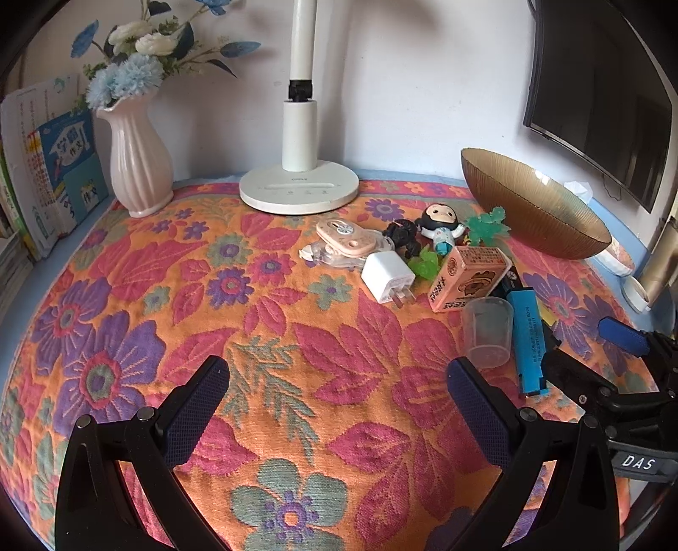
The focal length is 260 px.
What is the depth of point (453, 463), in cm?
10.8
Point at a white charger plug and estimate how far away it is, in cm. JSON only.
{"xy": [387, 276], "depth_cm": 17.8}
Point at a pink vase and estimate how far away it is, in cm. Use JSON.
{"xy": [142, 175], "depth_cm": 23.8}
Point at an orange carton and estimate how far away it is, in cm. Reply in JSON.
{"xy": [469, 274], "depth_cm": 15.2}
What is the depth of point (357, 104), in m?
0.35
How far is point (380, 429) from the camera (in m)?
0.12
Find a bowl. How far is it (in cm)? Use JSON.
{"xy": [547, 217], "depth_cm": 19.3}
